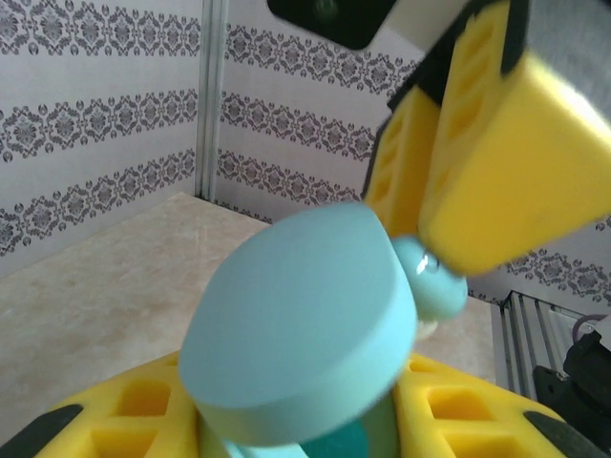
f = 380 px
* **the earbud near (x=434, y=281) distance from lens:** 8 cm
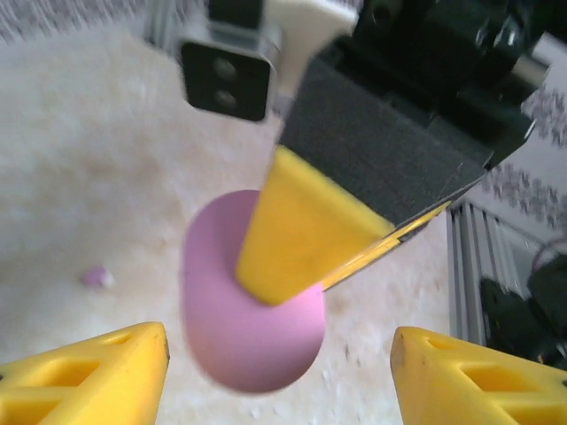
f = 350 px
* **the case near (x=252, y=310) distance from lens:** 10 cm
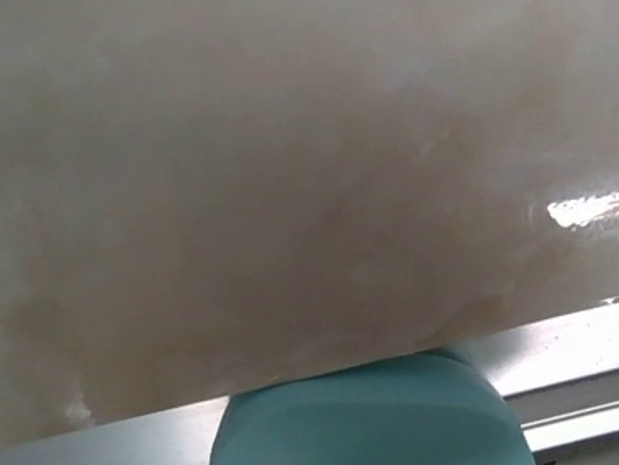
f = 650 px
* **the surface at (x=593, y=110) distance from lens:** 10 cm
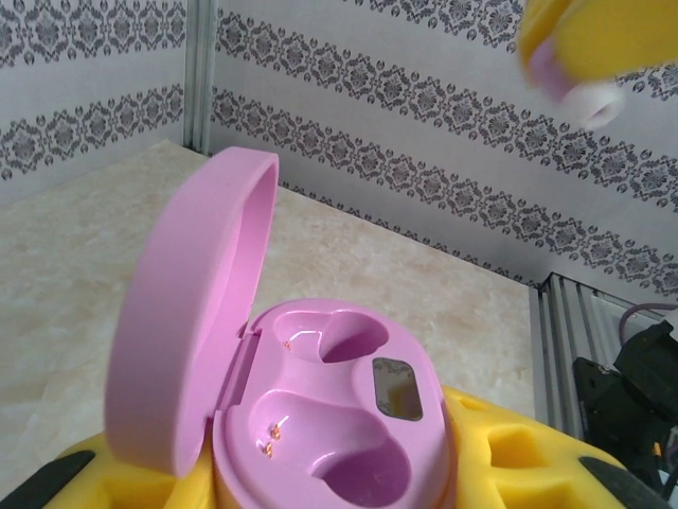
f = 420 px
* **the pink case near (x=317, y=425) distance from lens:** 7 cm
